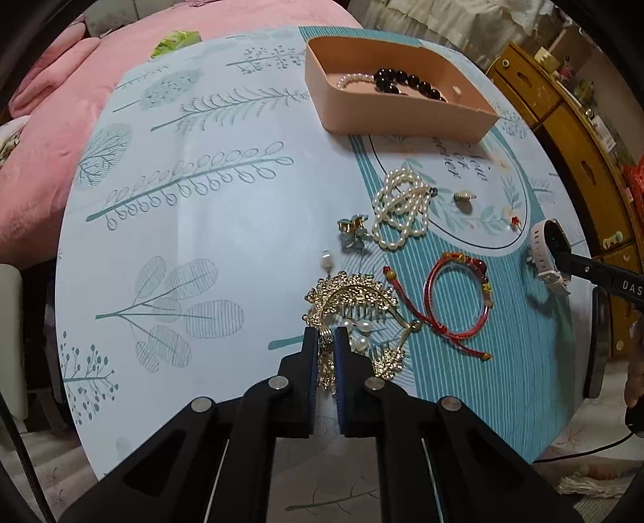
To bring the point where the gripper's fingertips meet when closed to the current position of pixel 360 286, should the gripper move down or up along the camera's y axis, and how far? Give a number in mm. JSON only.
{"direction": "up", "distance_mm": 27}

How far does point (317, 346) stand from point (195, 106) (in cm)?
24.5

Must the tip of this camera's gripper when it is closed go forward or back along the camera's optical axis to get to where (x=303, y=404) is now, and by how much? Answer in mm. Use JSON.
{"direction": "back", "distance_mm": 60}

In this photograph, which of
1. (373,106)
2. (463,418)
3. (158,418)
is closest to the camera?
(463,418)

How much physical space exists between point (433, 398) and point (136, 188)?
275mm

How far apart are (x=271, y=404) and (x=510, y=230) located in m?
0.239

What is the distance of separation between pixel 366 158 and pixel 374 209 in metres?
0.048

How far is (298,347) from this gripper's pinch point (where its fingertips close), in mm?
17

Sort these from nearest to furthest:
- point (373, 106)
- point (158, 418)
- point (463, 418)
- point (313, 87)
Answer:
point (463, 418) < point (158, 418) < point (373, 106) < point (313, 87)

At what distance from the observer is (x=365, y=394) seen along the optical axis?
7.6cm

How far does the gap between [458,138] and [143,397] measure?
35.3cm

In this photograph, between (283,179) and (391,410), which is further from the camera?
(283,179)

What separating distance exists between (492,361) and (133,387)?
261 mm

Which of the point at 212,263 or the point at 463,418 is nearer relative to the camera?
the point at 463,418

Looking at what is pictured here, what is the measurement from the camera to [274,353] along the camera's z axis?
0.451 ft

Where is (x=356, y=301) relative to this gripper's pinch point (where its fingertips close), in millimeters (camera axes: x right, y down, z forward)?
(22, -17, 19)

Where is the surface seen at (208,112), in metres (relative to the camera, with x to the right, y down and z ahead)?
(-0.105, -0.151, 0.180)

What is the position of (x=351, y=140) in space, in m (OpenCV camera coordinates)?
(0.026, -0.109, 0.183)

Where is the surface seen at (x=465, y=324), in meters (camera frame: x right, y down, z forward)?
(0.104, 0.037, 0.154)

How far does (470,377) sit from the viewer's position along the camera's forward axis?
14.4 centimetres

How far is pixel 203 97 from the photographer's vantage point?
185 millimetres

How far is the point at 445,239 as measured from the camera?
0.169 metres

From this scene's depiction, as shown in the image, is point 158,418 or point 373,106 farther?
point 373,106

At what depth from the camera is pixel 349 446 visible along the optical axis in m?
0.126

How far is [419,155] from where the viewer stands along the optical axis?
188 millimetres

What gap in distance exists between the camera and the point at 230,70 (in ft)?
0.660

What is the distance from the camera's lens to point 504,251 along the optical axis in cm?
17.4
